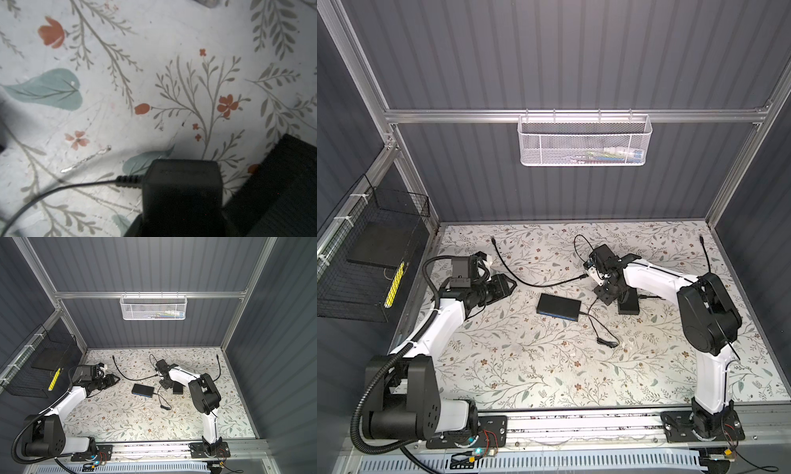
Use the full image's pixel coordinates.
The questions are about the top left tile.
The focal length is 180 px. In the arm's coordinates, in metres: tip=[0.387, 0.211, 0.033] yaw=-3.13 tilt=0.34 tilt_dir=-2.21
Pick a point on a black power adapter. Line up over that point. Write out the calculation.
Black power adapter: pixel (182, 201)
Spot straight below the gripper: (181, 224)
Offset right in the picture ~ -0.004 m
Offset up in the picture ~ 0.024 m
Picture right, in the arm's axes = (cos(yaw), sin(yaw)) = (cos(-3.13), sin(-3.13)) = (-1.000, -0.012)
Picture up, in the arm's axes = (-sin(yaw), cos(yaw)) = (0.012, -1.000)
Move = offset right * picture right + offset up * picture up = -0.004 * (-1.000, -0.012) + 0.024 * (0.012, -1.000) = (0.004, -0.024) m
New position = tip + move = (0.387, 0.211) + (0.004, -0.024) = (0.391, 0.187) m
Distance to move = sqrt(0.004**2 + (-0.024)**2) = 0.024 m
Already lined up (within 0.02 m)? 0.024 >= 0.02, so no
